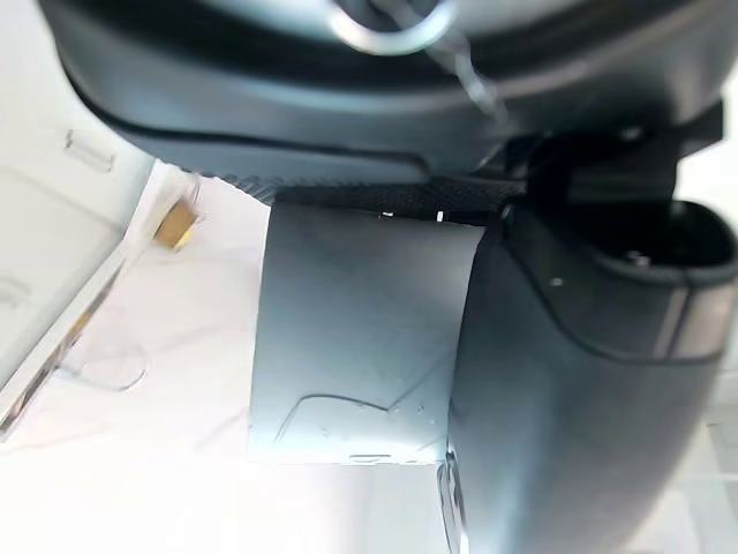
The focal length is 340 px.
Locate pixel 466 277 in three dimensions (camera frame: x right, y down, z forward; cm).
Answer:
(2.0, -0.4, 8.3)

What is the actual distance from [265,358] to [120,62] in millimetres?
57

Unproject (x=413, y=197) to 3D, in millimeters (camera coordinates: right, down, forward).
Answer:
(6, -21, 74)

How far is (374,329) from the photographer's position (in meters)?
0.08

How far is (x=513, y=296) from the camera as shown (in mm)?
57

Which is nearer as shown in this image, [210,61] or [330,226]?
[210,61]

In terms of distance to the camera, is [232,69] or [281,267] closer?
[232,69]

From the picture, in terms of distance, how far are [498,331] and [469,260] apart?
0.091 feet

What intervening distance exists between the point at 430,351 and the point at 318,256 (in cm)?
3.4

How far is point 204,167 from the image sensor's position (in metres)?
0.06

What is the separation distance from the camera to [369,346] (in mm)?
81

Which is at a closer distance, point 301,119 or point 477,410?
point 301,119

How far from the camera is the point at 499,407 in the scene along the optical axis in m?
0.06

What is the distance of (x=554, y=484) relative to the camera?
0.06 m

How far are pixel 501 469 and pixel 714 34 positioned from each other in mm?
67

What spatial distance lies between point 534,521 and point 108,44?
0.301ft

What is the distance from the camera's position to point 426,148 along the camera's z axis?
5.2cm

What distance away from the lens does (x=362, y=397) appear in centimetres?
8.1

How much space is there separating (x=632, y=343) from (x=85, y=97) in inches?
3.22

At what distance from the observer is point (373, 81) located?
0.04 metres

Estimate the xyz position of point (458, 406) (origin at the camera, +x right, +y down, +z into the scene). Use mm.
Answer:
(16, 25, 76)
